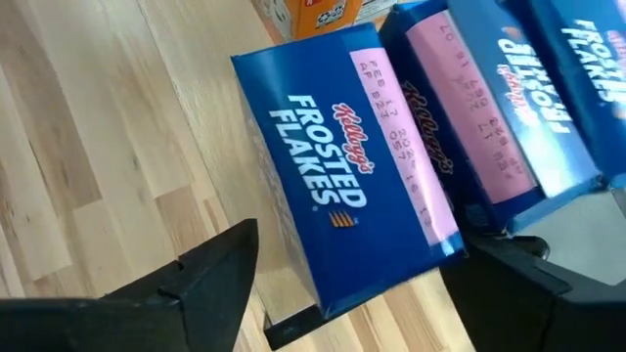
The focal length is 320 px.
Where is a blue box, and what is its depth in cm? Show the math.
Pixel: (370, 228)
Endpoints: (295, 42), (391, 286)
Size in pixels = √((391 - 295)² + (286 - 42)²) = 262 px
Actual size ≈ 6.5 cm
Distance from the camera = focal length · actual size / size in pixels = 320 · 6.5 / 262 = 7.9 cm
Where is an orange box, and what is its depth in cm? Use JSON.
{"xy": [296, 19], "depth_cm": 16.1}
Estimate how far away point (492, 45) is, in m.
0.089
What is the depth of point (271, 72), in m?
0.080
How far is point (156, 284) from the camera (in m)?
0.063
